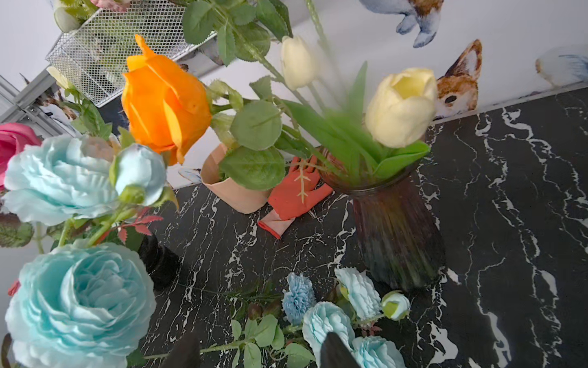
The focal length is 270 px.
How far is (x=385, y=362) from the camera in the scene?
0.977ft

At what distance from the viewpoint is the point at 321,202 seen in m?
0.544

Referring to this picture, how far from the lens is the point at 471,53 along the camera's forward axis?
0.487 metres

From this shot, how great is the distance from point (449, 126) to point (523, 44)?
0.458 ft

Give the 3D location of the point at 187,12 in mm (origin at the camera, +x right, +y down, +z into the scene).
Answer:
(-97, -143, 238)

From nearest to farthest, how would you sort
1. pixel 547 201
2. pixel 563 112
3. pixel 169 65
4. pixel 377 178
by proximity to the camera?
pixel 169 65 < pixel 377 178 < pixel 547 201 < pixel 563 112

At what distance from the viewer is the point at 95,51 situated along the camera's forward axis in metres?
0.412

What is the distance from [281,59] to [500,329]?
356 millimetres

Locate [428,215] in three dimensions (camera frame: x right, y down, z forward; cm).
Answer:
(14.5, 3.3, 32.2)

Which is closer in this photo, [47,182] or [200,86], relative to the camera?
[47,182]

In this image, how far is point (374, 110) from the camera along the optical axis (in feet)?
0.538

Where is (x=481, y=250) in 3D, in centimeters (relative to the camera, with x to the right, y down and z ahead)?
(23.8, 8.1, 38.3)

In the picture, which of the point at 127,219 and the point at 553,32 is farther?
the point at 553,32

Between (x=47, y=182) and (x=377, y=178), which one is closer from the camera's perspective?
(x=47, y=182)

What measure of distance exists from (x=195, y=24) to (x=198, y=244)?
1.619 ft

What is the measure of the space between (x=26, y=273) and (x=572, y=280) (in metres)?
0.484

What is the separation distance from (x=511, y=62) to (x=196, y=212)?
69.6cm

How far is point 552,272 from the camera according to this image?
1.120ft

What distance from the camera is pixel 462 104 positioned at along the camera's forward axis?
54.9 centimetres

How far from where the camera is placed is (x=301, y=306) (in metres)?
0.393

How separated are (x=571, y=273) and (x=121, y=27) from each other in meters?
0.635

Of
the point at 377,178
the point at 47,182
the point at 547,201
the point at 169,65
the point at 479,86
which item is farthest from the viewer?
the point at 479,86

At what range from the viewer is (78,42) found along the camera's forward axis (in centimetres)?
40.0
